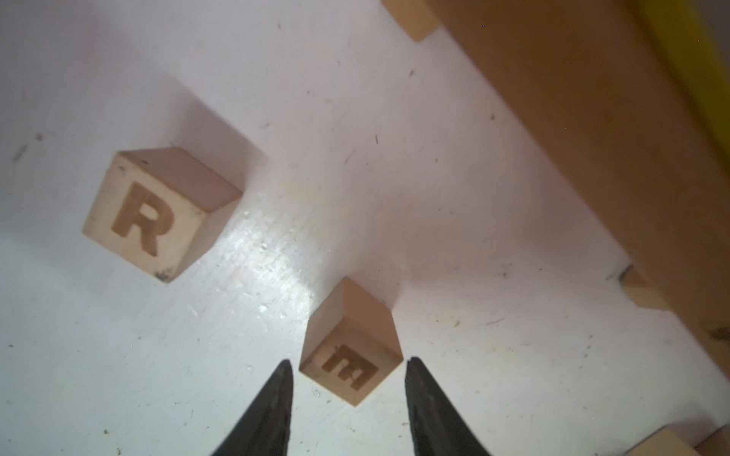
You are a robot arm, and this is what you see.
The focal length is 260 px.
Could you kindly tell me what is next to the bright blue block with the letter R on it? The block with the letter R is actually a light wooden colour, not bright blue, and another lettered wooden block sits to its lower right.
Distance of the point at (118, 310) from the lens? 4.7 inches
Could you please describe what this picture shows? Wooden blocks, two of them showing letters, lie on a scuffed whitish surface below a dark two-fingered gripper's view, with a brown edge crossing the upper right.
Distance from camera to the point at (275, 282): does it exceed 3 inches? yes
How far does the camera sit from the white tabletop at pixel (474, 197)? 4.3 inches
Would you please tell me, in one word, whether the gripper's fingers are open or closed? Open
